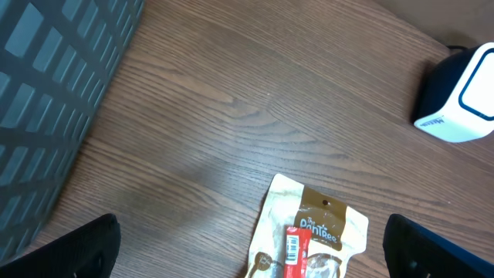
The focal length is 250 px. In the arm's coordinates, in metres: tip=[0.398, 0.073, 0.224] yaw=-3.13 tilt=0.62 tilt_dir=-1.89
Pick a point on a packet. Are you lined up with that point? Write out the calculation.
Packet: at (297, 207)
Spot straight below the gripper: (204, 187)
Error right in the picture: about 0.119 m
Error up in the picture: about -0.024 m
Picture right, in the arm's axes = (cos(yaw), sin(yaw)) = (cos(-3.13), sin(-3.13)) = (-1.000, -0.012)
Picture up, in the arm's axes = (-sin(yaw), cos(yaw)) = (0.012, -1.000)
Move = error right * picture right + error up * picture up = 0.119 * (-1.000, -0.012) + (-0.024) * (0.012, -1.000) = (-0.119, 0.023) m
Goal = tip + move = (0.398, 0.073) + (-0.119, 0.023) = (0.279, 0.096) m
Length of the move = sqrt((-0.119)^2 + 0.023^2) = 0.121 m
Lined up (within 0.02 m)? 0.121 >= 0.02, so no
